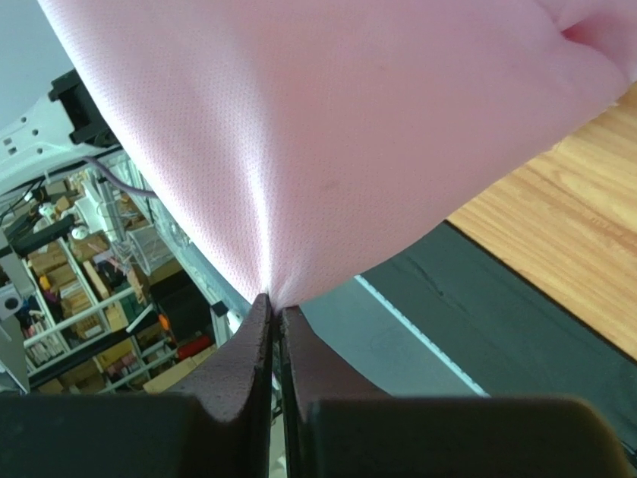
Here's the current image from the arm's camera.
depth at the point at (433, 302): 15.4 inches
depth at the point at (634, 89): 8.5 inches
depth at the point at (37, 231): 55.3 inches
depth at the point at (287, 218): 5.6 inches
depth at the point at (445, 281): 14.5 inches
